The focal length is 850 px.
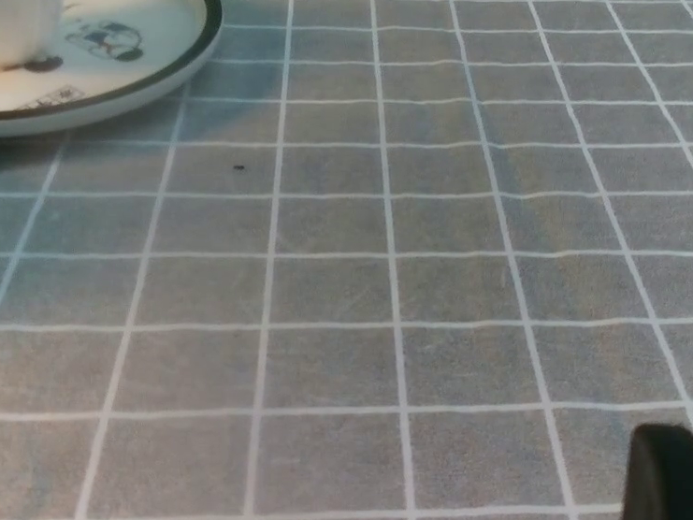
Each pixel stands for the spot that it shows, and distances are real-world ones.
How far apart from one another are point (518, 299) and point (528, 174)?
8.0 cm

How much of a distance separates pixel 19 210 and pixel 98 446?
0.421 ft

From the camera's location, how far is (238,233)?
34.9cm

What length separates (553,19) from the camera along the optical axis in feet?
1.59

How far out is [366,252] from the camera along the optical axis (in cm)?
34.0

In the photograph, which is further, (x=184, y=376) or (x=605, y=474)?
(x=184, y=376)

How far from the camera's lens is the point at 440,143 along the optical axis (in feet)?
1.29

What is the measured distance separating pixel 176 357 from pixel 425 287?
0.10 meters

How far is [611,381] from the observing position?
0.951 feet

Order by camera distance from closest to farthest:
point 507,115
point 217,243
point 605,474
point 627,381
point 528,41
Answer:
point 605,474, point 627,381, point 217,243, point 507,115, point 528,41

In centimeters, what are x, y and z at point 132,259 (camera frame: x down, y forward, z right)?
(0.0, 33.7, -8.3)

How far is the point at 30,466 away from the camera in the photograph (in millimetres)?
269

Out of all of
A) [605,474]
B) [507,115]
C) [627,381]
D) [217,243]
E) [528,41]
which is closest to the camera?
[605,474]

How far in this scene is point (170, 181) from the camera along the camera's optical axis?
37.3 cm

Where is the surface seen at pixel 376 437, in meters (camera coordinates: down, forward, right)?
(0.058, 0.275, 0.010)

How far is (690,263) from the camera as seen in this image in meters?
0.33

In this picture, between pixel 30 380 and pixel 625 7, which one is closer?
pixel 30 380

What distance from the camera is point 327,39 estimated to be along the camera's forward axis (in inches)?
18.35

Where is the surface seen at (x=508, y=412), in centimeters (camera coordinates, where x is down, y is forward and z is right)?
(5.1, 28.1, 5.4)

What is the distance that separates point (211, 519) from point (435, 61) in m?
0.28

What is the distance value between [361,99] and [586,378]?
0.19 meters

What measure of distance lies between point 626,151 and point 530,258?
0.305ft

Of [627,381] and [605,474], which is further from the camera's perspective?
[627,381]
